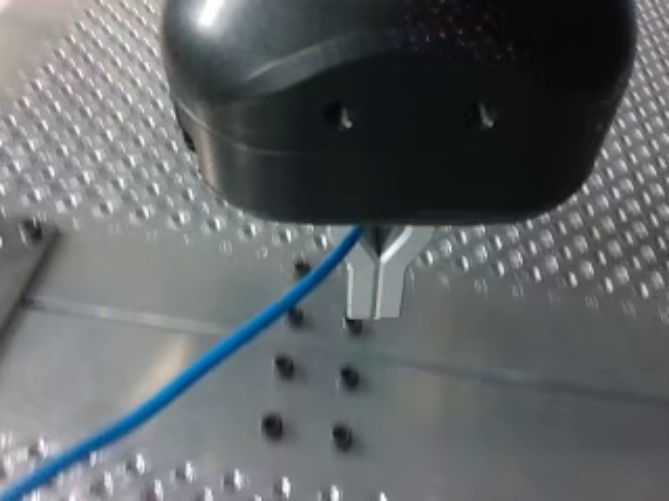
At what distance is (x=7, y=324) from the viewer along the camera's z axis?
11.58 inches

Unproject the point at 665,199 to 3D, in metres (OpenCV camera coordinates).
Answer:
(0.213, -0.033, 0.413)

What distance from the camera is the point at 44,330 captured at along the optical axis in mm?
295

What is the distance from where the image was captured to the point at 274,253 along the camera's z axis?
0.344 metres

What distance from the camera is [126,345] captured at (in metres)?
0.294

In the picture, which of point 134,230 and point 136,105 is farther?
point 136,105

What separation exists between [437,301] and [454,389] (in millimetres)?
53

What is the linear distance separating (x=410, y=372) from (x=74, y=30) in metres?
0.362

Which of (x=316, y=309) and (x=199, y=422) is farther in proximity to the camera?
(x=316, y=309)

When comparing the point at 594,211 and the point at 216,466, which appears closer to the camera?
the point at 216,466

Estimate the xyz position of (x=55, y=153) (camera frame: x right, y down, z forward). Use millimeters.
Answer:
(-166, -58, 379)

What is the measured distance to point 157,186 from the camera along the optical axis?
0.370 m

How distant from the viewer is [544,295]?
34.4 cm

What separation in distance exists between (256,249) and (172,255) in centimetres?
4.4

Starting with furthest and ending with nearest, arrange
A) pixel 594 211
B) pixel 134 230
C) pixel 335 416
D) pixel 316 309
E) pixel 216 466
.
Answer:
pixel 594 211
pixel 134 230
pixel 316 309
pixel 335 416
pixel 216 466

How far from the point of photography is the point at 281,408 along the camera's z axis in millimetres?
280

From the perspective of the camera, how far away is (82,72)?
1.442 feet

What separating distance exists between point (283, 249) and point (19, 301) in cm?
13.2

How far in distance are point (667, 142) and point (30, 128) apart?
1.408 feet

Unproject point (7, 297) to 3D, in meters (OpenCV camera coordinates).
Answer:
(-0.155, 0.022, 0.301)

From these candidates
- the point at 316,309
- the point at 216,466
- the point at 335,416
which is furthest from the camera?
the point at 316,309

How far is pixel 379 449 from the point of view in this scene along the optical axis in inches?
10.69

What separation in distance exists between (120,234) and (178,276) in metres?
0.044
